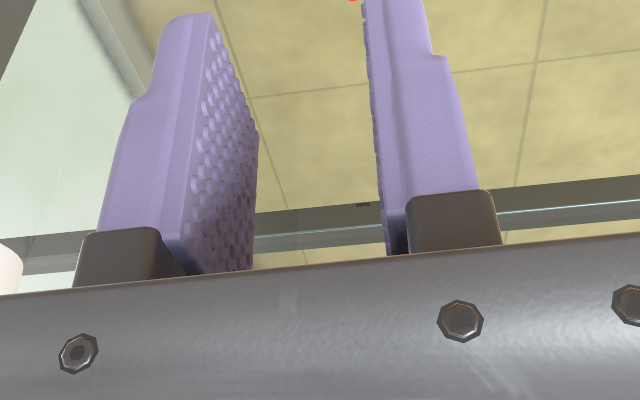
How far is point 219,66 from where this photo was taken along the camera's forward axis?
4.56 inches

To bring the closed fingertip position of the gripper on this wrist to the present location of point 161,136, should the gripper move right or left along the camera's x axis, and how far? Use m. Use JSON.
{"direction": "left", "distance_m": 0.022}

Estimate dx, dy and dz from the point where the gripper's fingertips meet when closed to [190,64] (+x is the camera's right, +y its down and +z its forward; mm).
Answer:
(-20, 4, -22)

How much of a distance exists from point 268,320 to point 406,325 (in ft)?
0.05

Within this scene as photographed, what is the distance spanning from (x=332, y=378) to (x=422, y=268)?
0.052 ft

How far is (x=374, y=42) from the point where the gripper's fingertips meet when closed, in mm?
30

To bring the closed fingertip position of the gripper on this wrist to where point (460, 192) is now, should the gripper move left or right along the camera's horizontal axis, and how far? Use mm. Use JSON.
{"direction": "right", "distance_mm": 22}

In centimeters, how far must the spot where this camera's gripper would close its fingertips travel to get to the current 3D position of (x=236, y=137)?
2.2

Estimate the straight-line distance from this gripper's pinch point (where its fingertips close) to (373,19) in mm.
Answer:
27

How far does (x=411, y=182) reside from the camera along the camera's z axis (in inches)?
3.23

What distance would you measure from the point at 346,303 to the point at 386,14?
0.193ft

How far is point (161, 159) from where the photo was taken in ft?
0.30

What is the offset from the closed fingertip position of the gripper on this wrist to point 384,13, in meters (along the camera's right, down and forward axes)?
(0.015, -0.005, -0.024)

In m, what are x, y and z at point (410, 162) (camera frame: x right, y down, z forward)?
(0.013, -0.005, 0.084)

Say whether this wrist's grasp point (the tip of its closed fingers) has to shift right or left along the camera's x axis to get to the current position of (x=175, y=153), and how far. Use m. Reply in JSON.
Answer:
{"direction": "left", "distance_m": 0.019}

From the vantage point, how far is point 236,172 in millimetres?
117

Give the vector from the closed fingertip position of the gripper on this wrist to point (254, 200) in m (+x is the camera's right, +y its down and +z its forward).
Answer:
(-0.011, 0.028, 0.004)
